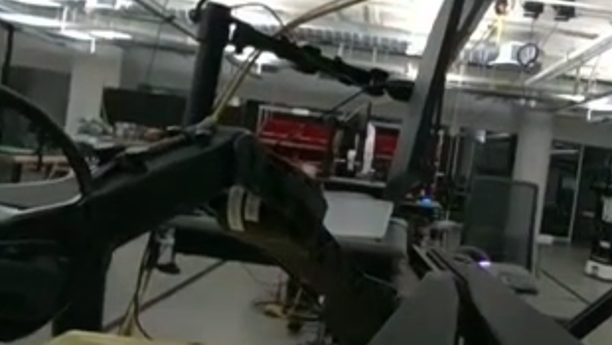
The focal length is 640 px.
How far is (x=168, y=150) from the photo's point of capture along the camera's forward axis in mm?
427

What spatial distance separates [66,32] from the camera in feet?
18.741

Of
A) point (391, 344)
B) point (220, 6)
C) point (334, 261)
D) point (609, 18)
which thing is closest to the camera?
point (391, 344)

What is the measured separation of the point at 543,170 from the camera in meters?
5.154

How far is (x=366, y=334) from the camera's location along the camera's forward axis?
0.704m

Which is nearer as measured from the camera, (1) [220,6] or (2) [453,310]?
(2) [453,310]

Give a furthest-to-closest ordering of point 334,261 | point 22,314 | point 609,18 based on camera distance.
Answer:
point 609,18 → point 334,261 → point 22,314

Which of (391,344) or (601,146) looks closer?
(391,344)

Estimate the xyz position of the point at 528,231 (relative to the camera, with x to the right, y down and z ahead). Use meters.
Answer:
(1.630, 0.434, 4.506)

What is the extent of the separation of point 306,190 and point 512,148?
5.041m

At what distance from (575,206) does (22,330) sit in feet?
17.832

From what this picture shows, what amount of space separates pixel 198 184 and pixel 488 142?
514.0 centimetres

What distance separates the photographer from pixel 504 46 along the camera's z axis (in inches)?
203.98

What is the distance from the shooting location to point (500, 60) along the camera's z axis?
5207mm

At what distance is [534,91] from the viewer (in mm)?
5221

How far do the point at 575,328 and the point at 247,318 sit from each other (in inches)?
127.61

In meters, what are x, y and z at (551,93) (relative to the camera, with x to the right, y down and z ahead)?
(2.076, -0.670, 5.180)

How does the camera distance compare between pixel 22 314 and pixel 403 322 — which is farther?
pixel 22 314

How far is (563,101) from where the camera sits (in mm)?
5141

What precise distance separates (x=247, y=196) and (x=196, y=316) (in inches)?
136.96

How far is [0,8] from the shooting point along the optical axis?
565.4cm

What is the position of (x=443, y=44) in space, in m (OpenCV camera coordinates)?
(0.239, -0.222, 1.089)

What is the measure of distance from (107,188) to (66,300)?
0.246 ft
